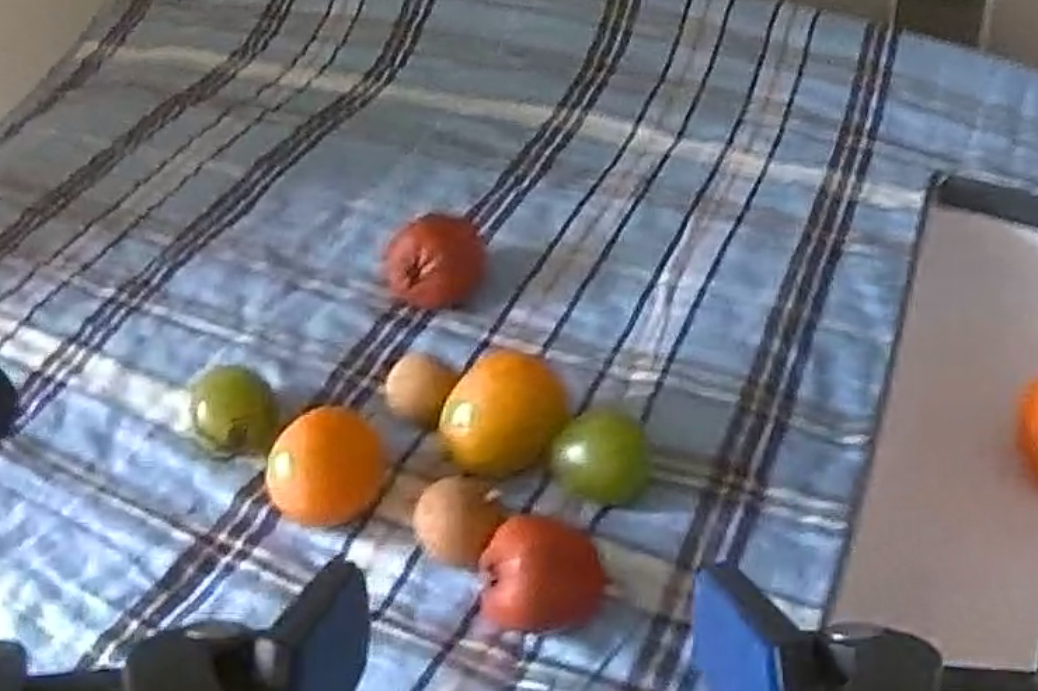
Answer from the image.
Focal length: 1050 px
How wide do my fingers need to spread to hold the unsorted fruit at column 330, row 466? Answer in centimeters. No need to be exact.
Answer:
Best guess: 3cm.
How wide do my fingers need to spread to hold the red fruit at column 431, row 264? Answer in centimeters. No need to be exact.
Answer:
That'd be about 3cm.
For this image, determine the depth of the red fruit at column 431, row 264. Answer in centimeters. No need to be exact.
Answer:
The depth is 35cm.
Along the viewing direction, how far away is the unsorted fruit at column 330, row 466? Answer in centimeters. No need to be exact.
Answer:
Approximately 28cm.
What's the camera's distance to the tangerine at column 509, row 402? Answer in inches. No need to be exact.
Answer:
Somewhere near 11in.
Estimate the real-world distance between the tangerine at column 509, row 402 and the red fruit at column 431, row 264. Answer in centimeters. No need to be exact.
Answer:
About 8cm apart.
